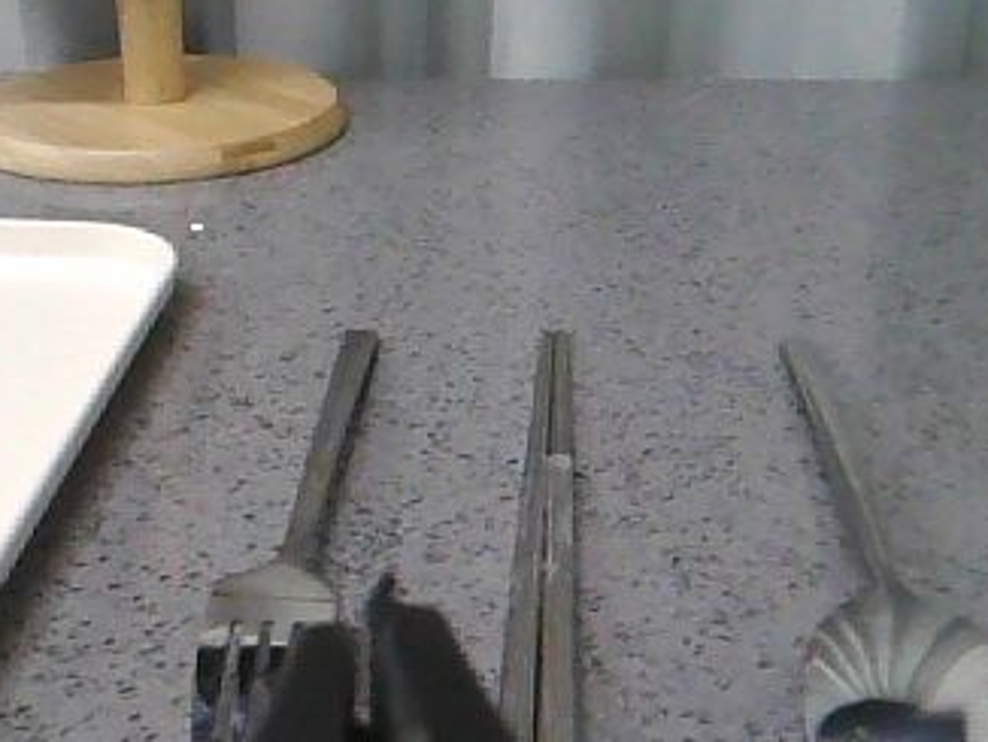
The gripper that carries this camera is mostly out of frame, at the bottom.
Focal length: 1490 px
**Question:** The fork at <298, 540> within 4.8 inches of the fingers' ends?
**Answer:** nope

**Question:** L/R offset to the spoon at <901, 661> from the tips? Reply in plain English.
**Answer:** Roughly 3.8 inches to the right.

**Question:** How much more must the gripper move forward for its fingers to be level with the spoon at <901, 661>? Reply in plain English.
**Answer:** Roughly 5.2 inches ahead of the tips.

